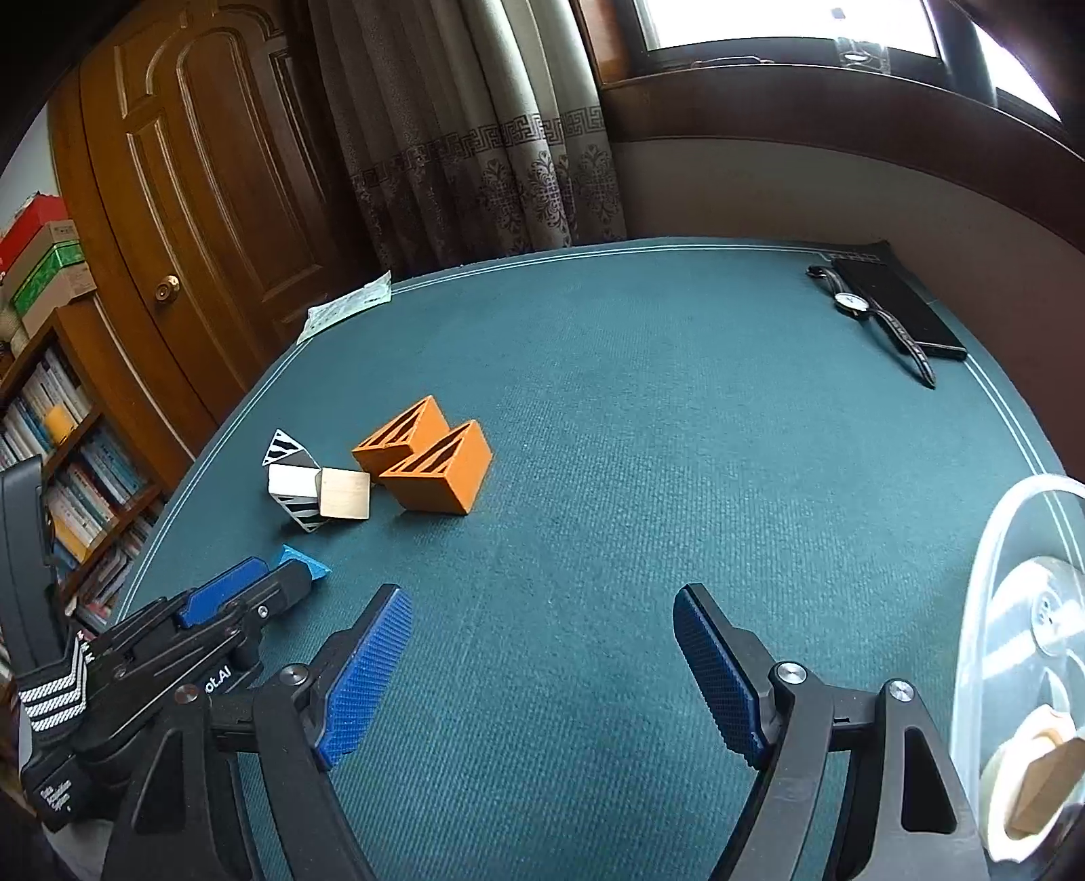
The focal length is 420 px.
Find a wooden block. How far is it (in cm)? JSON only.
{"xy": [442, 478], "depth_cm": 18.8}
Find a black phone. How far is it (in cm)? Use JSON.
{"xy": [868, 280], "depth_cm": 26.5}
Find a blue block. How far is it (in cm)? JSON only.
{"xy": [318, 570], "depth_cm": 18.6}
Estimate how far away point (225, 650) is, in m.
0.097
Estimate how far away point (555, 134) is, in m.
0.501
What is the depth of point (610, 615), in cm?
15.6
